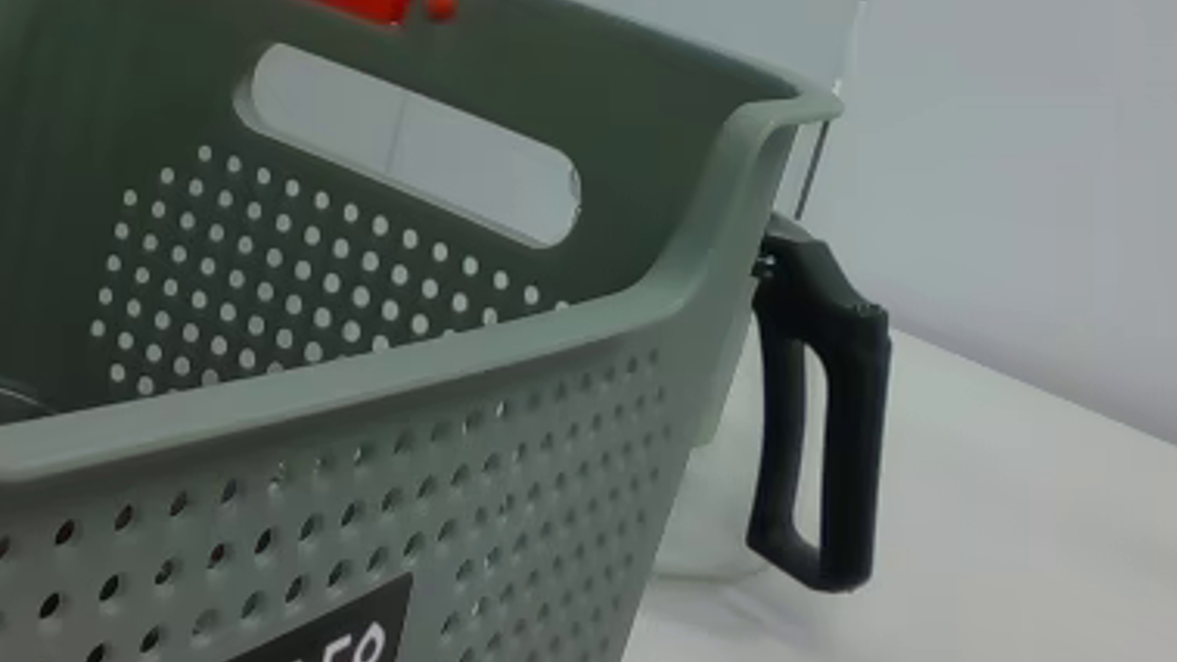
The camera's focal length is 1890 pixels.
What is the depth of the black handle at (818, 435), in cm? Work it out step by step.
Physical size ≈ 10.9 cm
Edges: (813, 585), (826, 243)
Size in pixels = √((826 - 813)² + (585 - 243)²) = 342 px
Distance from the camera = focal length × physical size / size in pixels = 1890 × 10.9 / 342 = 60.2 cm
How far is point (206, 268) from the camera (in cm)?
52.9
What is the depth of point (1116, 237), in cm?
96.0
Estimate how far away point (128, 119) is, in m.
0.54
